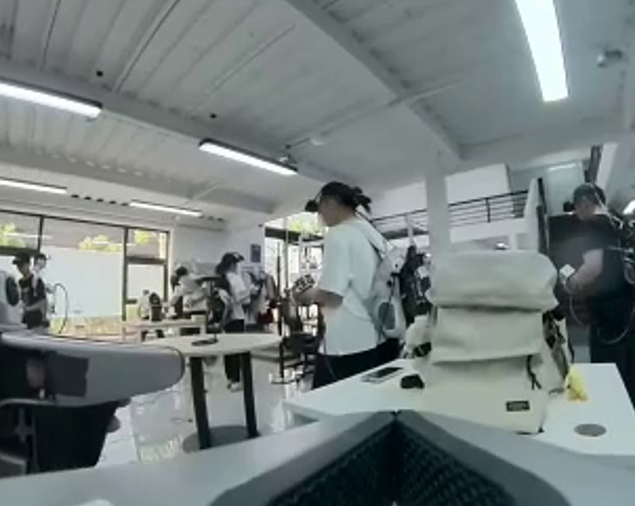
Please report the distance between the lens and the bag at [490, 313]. 0.59 meters.
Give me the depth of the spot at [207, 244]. Maybe 5.52 meters.
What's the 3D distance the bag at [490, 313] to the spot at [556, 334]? Somewhere around 0.20 meters.
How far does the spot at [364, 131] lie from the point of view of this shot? Its depth is about 3.37 meters.
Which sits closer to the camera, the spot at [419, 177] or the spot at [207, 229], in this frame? The spot at [419, 177] is in front.
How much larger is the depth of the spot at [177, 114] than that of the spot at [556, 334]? Roughly 2.51 meters.
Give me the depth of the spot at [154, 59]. 2.32 meters from the camera.
